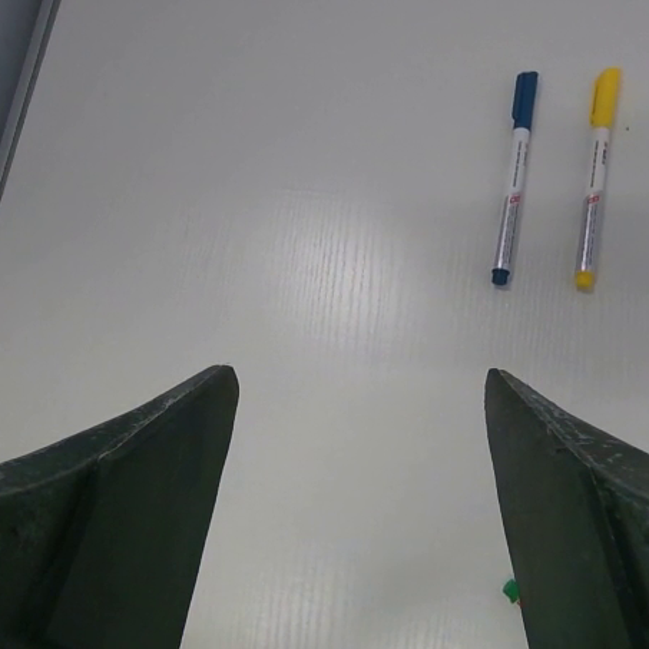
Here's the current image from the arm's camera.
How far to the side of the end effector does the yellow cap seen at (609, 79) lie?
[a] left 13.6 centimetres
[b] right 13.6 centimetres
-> [b]
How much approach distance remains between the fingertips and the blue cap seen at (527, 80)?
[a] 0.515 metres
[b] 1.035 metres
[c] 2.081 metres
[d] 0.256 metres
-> [d]
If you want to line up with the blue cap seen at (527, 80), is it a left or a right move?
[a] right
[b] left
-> [a]
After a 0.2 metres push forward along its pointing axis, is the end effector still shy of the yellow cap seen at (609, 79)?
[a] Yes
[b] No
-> [a]
